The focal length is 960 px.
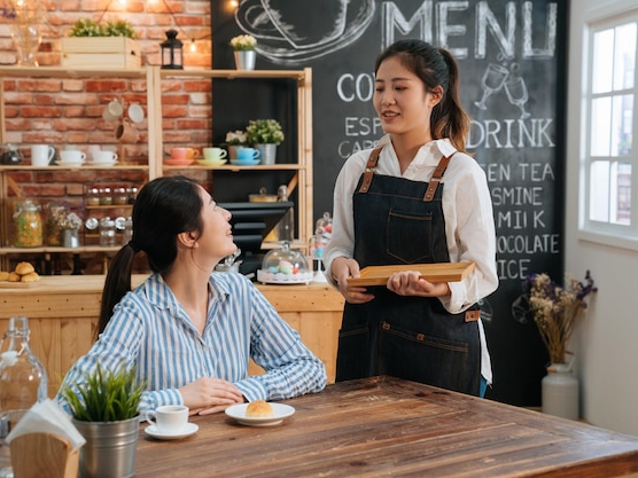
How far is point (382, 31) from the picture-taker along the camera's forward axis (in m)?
5.23

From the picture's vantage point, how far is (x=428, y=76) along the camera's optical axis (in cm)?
279

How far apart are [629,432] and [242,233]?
215cm

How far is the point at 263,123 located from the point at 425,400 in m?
2.88

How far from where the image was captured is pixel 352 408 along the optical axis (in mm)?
2193

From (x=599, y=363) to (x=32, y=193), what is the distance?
10.2ft

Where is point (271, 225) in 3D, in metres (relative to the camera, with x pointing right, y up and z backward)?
(-0.22, 0.06, -4.47)

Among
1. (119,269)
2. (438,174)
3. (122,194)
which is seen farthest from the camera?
(122,194)

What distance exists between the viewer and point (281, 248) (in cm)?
442

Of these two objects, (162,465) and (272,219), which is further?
(272,219)

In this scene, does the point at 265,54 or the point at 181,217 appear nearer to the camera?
the point at 181,217

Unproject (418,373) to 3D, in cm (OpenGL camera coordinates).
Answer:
(28, -38, -273)

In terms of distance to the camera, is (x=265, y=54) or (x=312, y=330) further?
(x=265, y=54)

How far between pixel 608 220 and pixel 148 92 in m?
2.47

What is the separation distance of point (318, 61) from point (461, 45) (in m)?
0.81

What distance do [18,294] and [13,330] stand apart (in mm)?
2525

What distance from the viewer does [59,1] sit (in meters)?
5.02

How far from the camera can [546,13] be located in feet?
17.7

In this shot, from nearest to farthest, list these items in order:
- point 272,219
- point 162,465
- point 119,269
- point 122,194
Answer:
1. point 162,465
2. point 119,269
3. point 272,219
4. point 122,194

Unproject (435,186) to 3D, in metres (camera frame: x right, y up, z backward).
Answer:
(0.33, 0.15, -2.74)

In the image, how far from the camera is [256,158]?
493 centimetres

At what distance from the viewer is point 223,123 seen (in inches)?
201

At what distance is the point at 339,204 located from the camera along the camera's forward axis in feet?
9.65
